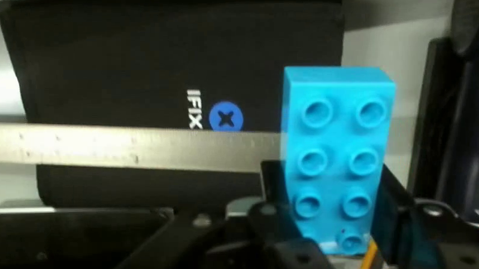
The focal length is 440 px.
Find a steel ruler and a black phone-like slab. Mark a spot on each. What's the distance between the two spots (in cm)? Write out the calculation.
Steel ruler: pixel (96, 146), depth ≈ 28.8 cm
Black phone-like slab: pixel (60, 248), depth ≈ 32.1 cm
Offset across the image ≈ 8.2 cm
Depth offset = 32.1 − 28.8 = 3.3 cm
Distance = √(offset across the image² + depth offset²) = √(8.2² + 3.3²) = 8.8 cm
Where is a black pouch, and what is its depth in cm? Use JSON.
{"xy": [149, 63], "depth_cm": 28.0}
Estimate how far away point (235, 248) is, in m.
0.12
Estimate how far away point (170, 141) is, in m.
0.28
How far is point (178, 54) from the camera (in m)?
0.28
